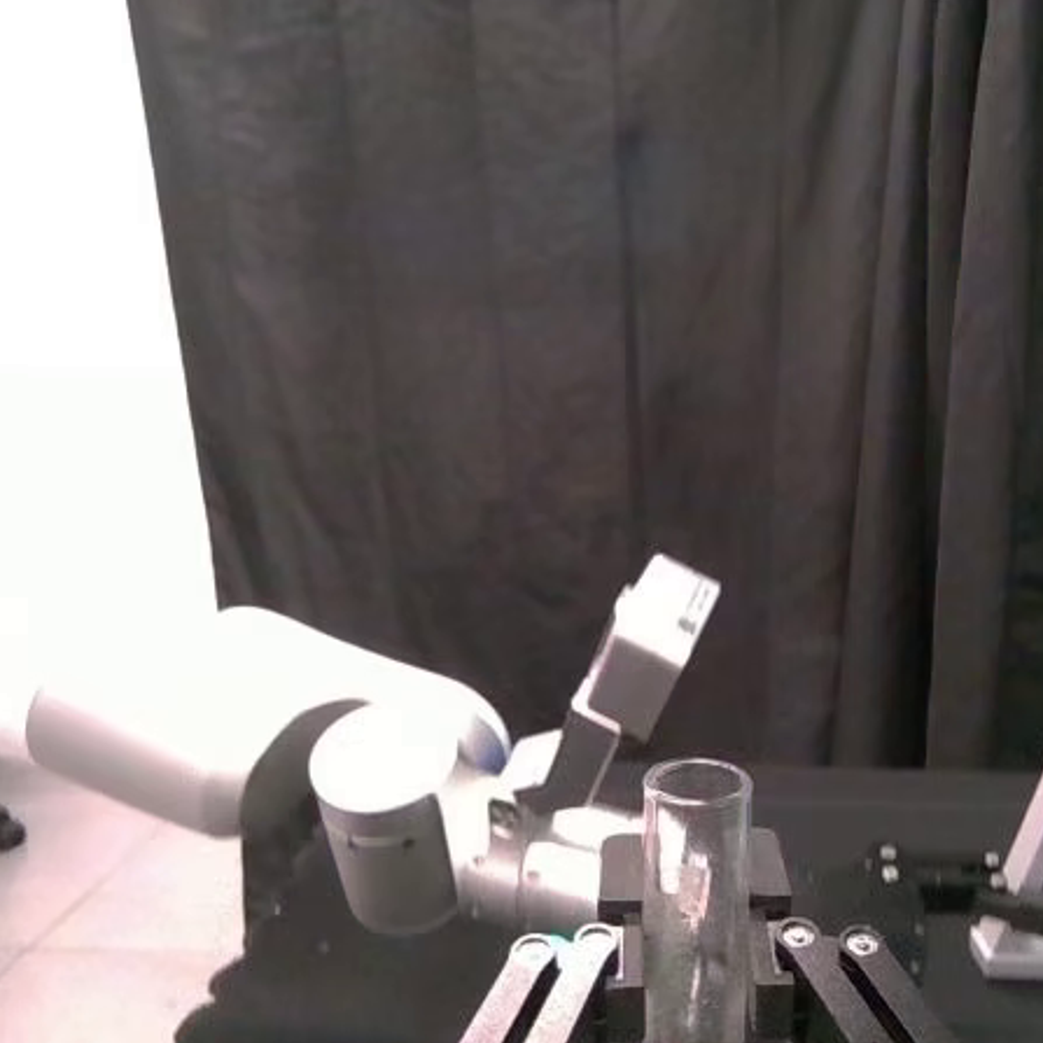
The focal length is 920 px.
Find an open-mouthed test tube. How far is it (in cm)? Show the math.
Position in the image: (696, 883)
Opposite edges: (642, 903), (747, 903)
Apparent size = 747 − 642 = 105 px
True size ≈ 1.7 cm
Distance from the camera = focal length × true size ÷ apparent size = 920 × 1.7 ÷ 105 = 14.9 cm
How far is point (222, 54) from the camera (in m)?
1.201
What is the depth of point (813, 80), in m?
1.063
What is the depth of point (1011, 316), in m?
0.795
